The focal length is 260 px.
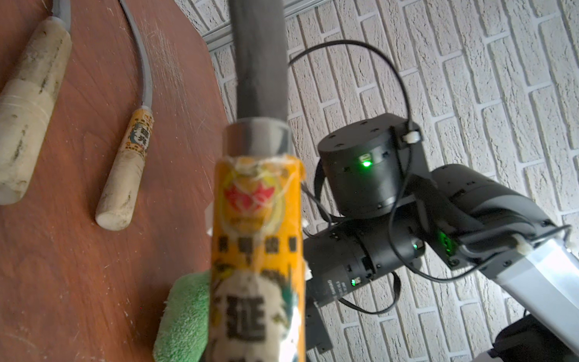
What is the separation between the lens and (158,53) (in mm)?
351

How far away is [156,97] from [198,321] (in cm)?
25.5

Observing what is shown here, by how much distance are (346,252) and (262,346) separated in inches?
7.93

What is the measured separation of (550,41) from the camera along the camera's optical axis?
2.114 feet

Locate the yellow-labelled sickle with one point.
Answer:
(257,276)

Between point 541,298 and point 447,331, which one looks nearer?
point 541,298

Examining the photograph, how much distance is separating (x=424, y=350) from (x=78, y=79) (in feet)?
2.707

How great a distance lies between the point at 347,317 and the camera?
67.4 cm

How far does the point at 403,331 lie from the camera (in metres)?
0.665

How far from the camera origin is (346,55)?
0.670 metres

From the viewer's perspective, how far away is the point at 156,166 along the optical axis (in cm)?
26.7

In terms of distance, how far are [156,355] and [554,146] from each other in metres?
0.831

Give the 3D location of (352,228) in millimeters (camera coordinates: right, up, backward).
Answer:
(56, -42, -248)

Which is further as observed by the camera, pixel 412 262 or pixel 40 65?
pixel 412 262

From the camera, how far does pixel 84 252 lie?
0.508 feet

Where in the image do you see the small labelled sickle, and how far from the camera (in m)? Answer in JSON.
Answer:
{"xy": [125, 171], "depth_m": 0.188}

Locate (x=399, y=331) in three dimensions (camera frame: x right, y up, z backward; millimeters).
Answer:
(267, -350, -666)

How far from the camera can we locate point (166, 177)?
0.923 feet

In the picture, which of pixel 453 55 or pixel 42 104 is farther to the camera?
pixel 453 55
